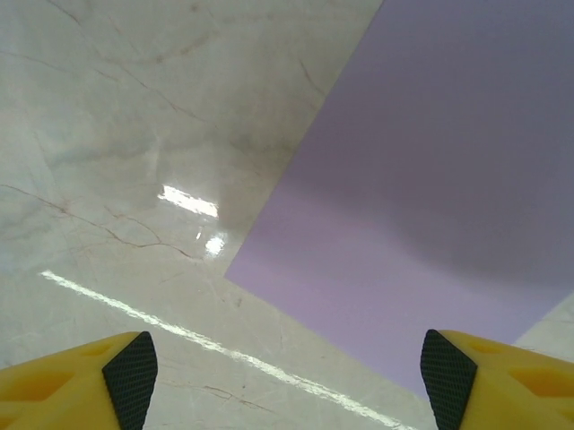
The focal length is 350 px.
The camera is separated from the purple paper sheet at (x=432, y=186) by 11.0 centimeters.
